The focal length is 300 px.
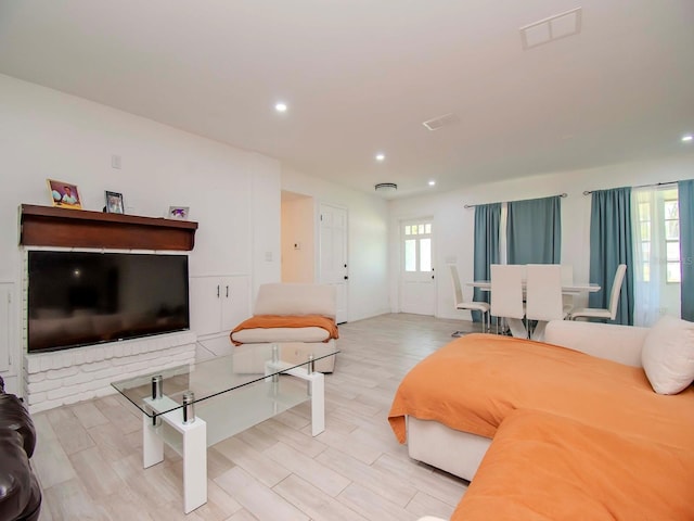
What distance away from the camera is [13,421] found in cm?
120

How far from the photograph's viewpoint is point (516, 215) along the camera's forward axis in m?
5.51

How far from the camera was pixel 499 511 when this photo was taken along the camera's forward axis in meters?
0.75

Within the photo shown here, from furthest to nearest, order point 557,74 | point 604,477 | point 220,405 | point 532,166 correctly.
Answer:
point 532,166 → point 557,74 → point 220,405 → point 604,477

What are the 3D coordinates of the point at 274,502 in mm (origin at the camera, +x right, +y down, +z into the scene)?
(-340, 1139, 1437)

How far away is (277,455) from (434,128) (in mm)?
3377

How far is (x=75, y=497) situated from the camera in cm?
147

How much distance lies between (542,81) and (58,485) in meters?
4.20

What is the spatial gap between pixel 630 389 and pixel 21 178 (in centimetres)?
436

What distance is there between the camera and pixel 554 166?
475cm

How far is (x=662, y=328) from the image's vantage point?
5.02 ft

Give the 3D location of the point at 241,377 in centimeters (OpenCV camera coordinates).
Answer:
(-70, 77, 202)

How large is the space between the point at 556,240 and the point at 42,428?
21.6 feet

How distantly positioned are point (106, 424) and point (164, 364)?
92cm

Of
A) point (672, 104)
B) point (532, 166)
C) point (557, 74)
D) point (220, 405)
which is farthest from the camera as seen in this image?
point (532, 166)

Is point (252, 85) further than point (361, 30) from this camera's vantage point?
Yes

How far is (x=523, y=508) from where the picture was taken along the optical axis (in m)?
0.76

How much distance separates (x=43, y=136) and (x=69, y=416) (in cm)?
234

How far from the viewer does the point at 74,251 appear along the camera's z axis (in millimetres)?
2684

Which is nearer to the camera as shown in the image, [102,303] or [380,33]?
[380,33]

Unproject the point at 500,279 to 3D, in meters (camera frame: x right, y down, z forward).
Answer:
(2.03, 0.25, 4.03)

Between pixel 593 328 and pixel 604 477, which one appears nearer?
pixel 604 477

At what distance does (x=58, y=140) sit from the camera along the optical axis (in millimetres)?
2705
